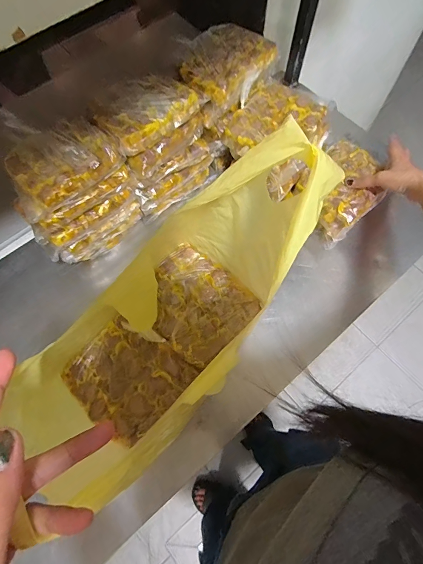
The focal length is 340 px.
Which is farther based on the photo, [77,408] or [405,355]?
[405,355]

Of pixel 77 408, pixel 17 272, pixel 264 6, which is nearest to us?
pixel 77 408

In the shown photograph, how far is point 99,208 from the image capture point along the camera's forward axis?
1.697ft

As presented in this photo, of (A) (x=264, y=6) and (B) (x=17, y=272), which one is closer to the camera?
(B) (x=17, y=272)

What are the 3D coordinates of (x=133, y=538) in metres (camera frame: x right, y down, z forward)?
(-0.250, 0.826, 1.082)

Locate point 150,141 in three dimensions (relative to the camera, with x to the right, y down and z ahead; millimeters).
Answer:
(-90, -206, 499)

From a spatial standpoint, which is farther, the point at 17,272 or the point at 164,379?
the point at 17,272

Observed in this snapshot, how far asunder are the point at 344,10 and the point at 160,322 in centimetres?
110.4

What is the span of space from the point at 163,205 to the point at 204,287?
0.246 meters

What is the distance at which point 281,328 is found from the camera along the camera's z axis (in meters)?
0.556

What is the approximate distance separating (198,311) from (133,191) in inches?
9.43

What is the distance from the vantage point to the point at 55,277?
585 mm

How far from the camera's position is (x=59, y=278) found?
0.585 m

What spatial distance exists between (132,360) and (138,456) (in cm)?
15.4

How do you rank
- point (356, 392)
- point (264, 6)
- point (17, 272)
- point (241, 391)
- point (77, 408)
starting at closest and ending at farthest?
point (77, 408) → point (241, 391) → point (17, 272) → point (264, 6) → point (356, 392)

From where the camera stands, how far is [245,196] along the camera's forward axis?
35.1cm

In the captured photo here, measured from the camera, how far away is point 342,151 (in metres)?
0.601

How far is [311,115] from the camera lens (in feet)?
1.790

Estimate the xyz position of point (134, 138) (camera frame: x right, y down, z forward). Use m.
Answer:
(-0.109, -0.203, 0.480)

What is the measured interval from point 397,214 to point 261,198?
0.450 metres

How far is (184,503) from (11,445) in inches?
48.33

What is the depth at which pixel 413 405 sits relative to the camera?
4.056ft
